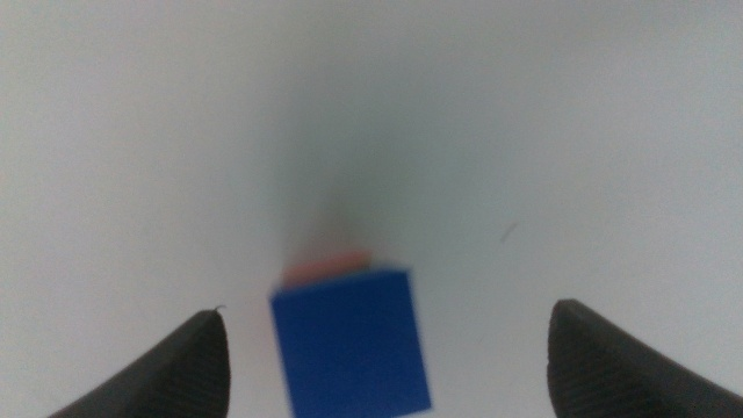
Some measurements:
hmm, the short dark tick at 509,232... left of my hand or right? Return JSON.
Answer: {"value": "right"}
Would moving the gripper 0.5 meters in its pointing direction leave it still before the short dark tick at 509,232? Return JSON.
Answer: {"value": false}
